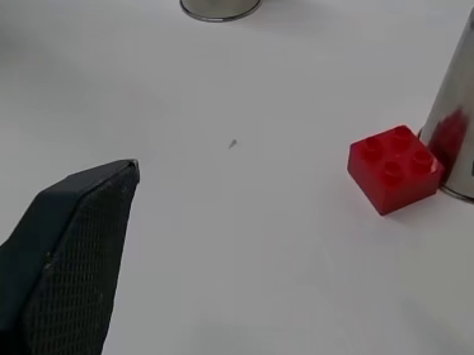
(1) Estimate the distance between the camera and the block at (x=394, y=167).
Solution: 21.9 centimeters.
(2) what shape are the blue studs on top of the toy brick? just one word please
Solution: red
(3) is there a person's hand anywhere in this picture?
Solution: no, there's no hand in view.
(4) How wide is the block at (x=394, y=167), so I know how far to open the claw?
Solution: About 3.5 centimeters across.
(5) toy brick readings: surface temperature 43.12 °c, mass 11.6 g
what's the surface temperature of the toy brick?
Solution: the toy brick's surface temperature is 43.12 °c.
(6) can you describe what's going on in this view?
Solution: a red toy brick with round studs sits on a pale, smooth surface, right beside a shiny metallic cylinder on the right. another round metallic object is partly visible at the top edge, and a dark, textured gripper finger pokes in from the lower left.
